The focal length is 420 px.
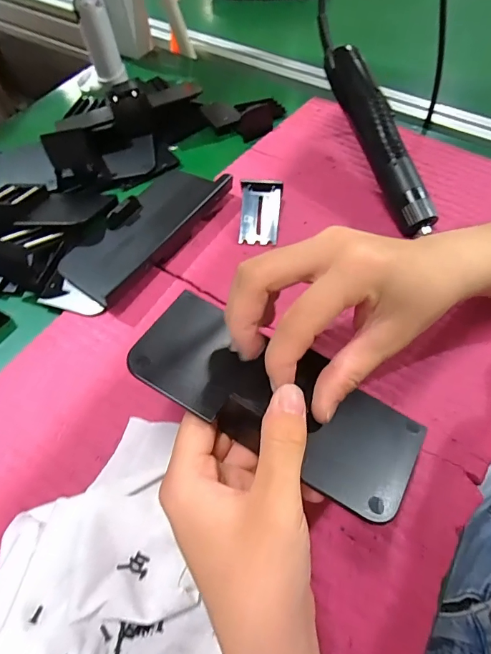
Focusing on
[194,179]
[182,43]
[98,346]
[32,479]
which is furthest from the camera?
[182,43]

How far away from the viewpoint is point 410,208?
353 millimetres

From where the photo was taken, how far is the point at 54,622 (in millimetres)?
233

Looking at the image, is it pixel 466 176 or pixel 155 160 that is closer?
pixel 466 176

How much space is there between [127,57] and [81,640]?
0.638 m

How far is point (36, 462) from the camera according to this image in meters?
0.283

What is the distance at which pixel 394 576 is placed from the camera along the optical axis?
23.8 centimetres

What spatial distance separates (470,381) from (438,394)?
0.089 ft

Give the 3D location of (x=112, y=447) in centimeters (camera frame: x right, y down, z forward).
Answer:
(-8.8, 8.0, 28.7)

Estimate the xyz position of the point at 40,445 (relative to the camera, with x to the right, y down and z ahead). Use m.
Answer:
(-0.135, 0.078, 0.290)

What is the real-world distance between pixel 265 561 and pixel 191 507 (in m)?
0.038

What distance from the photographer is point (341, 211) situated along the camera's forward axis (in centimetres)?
39.1

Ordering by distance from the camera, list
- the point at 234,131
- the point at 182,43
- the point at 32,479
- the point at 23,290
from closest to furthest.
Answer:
the point at 32,479 < the point at 23,290 < the point at 234,131 < the point at 182,43

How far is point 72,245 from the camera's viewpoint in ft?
1.206

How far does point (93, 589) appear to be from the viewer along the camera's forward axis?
23.3cm

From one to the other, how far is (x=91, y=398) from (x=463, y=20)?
1102mm

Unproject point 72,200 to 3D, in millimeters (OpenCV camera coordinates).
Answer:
(-164, -122, 409)

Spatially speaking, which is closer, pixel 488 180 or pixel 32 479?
pixel 32 479

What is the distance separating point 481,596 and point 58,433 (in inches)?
13.79

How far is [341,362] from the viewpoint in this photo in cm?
21.5

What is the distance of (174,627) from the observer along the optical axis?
23.0 cm

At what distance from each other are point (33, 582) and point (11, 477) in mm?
67

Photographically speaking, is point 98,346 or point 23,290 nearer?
point 98,346
